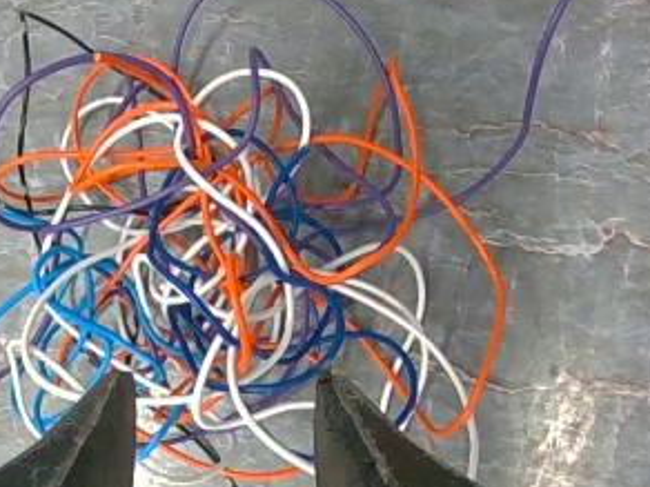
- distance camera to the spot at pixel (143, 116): 0.23 m.
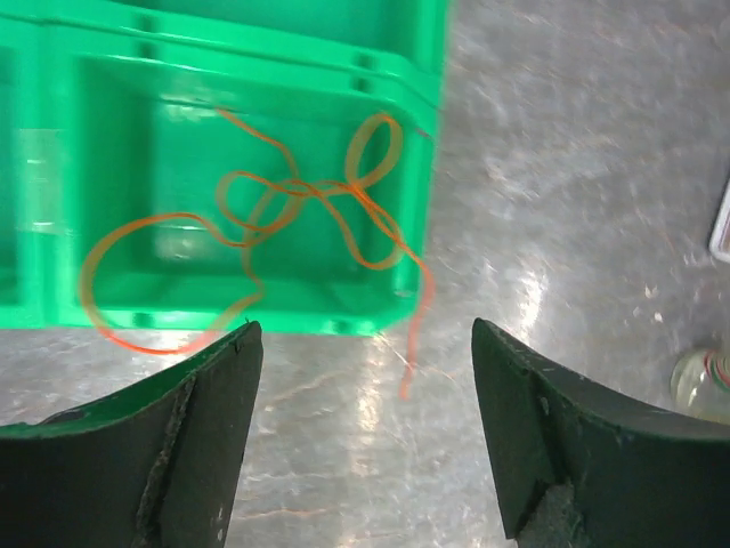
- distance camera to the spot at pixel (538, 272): 0.33 m.
